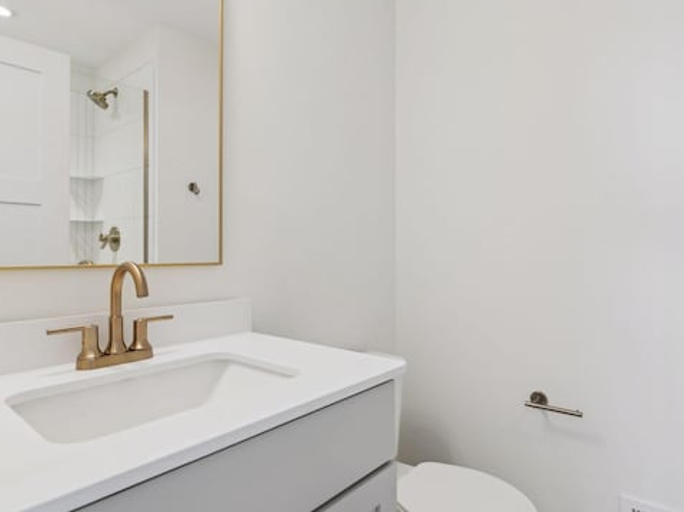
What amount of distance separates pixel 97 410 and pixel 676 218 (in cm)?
152

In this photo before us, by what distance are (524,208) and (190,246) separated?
42.9 inches

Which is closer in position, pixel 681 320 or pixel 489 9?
pixel 681 320

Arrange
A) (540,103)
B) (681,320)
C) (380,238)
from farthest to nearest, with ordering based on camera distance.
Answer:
(380,238), (540,103), (681,320)

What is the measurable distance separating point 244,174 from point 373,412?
2.60 ft

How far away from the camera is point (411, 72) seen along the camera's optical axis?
71.5 inches

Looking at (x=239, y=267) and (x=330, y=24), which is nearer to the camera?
(x=239, y=267)

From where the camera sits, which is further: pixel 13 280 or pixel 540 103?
pixel 540 103

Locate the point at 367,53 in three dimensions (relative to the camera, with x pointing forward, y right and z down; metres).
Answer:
(1.72, 0.10, -0.77)

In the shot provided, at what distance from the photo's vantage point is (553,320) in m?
1.47

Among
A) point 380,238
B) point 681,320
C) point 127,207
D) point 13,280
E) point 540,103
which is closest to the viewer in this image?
point 13,280

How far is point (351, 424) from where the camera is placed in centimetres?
76

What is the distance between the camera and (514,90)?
1.55 m

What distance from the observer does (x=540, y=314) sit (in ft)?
4.89

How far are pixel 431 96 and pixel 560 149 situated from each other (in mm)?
543

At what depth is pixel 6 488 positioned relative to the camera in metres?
0.42

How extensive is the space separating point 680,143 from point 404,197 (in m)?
0.91

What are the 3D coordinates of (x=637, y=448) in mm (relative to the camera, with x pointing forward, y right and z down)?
(1310, 883, 577)

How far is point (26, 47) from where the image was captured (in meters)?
0.91

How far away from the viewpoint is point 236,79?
1.28 metres

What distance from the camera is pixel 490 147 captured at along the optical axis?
5.26ft

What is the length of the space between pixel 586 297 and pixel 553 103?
25.2 inches

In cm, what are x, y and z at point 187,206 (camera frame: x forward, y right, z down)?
(116, -40, -13)
